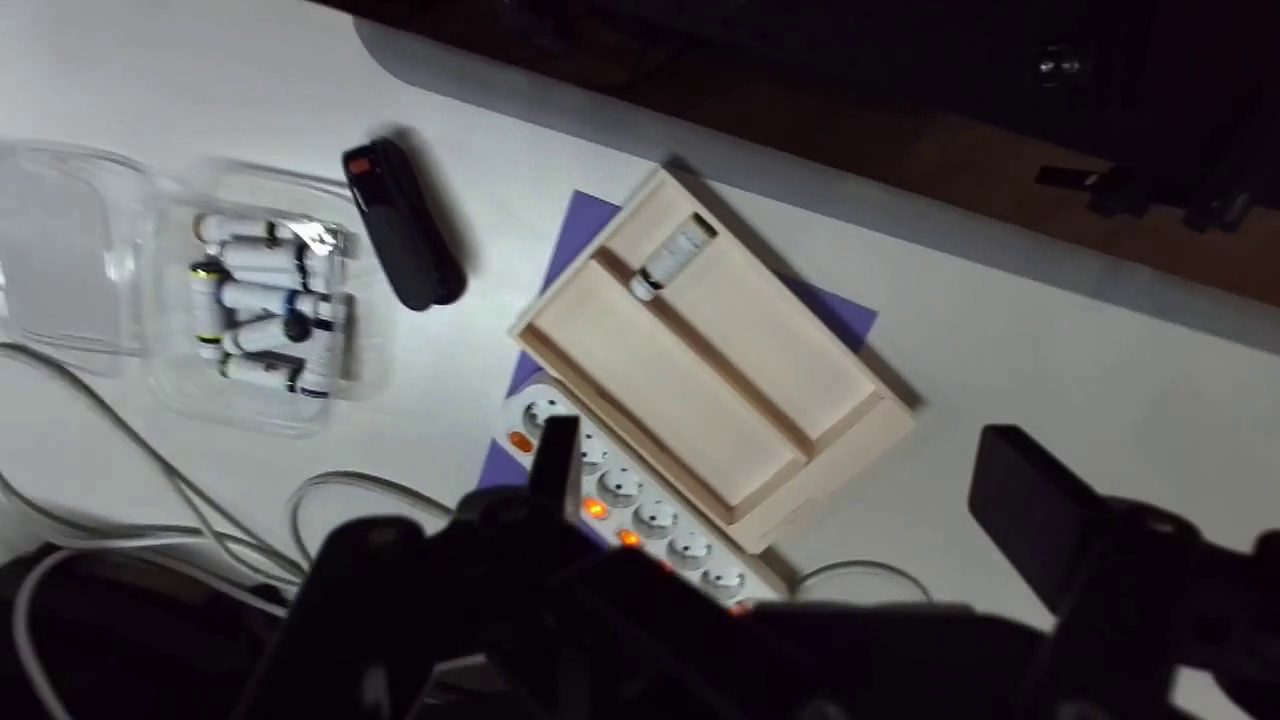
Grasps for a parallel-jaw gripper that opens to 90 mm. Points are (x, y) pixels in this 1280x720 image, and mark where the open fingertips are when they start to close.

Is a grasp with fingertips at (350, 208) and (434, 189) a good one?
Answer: Yes

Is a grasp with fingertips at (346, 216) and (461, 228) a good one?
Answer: Yes

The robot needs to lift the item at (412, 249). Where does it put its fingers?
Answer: [[361, 246], [454, 216]]

